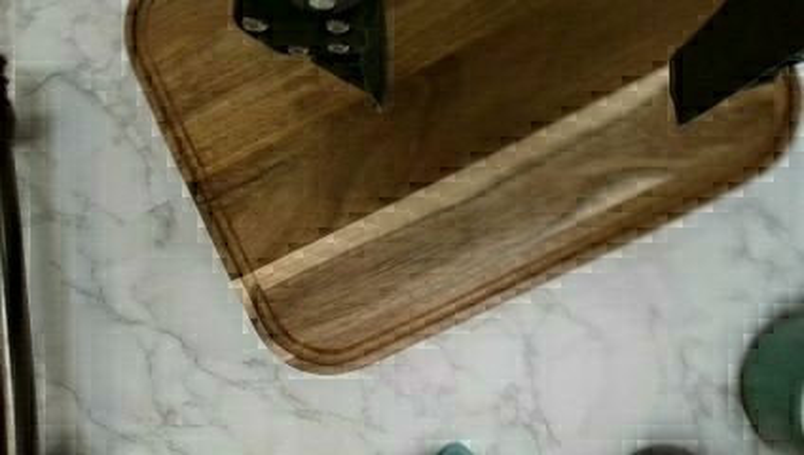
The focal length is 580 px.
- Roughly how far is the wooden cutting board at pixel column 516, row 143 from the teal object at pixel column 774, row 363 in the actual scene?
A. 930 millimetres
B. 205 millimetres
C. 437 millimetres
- B
